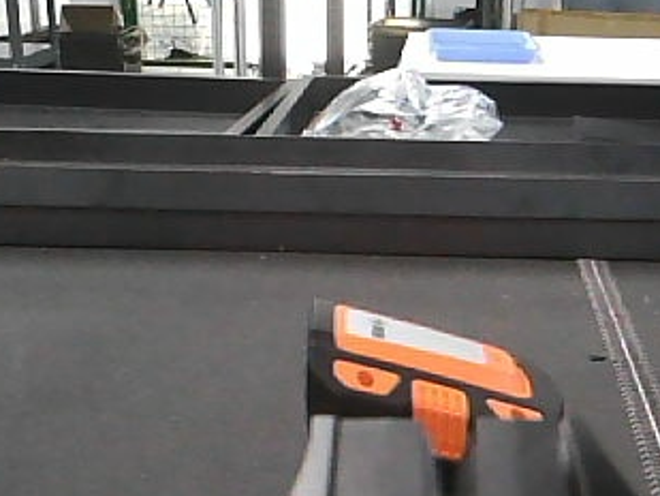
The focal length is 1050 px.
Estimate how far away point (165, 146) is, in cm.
124.8
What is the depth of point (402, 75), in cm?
185.8
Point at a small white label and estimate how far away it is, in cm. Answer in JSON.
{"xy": [366, 323], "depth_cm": 39.7}
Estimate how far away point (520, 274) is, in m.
0.943
